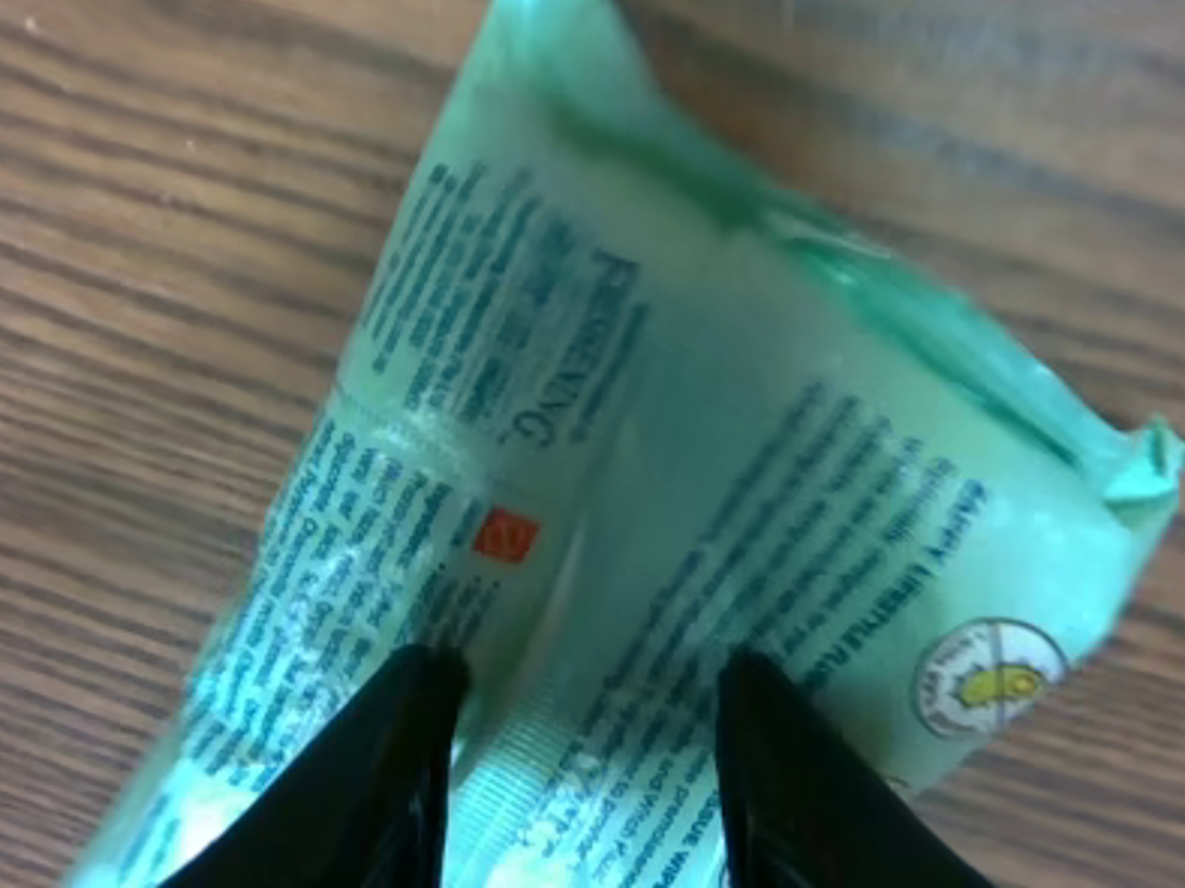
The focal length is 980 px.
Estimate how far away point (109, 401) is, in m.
0.12
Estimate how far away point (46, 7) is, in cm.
11.3
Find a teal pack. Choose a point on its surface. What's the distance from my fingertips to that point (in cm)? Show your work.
Where the fingertips would meet: pixel (590, 701), depth ~ 9.5 cm
Teal pack: pixel (693, 440), depth ~ 8.9 cm
Forward = object depth - fingertip depth = 8.9 - 9.5 = -0.6 cm
Right of the fingertips ~ 0.9 cm
Down from the fingertips ~ -2.6 cm
Straight-line distance = sqrt(forward**2 + right**2 + down**2) = sqrt((-0.6)**2 + 0.9**2 + (-2.6)**2) = 2.8 cm
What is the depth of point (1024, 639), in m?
0.09
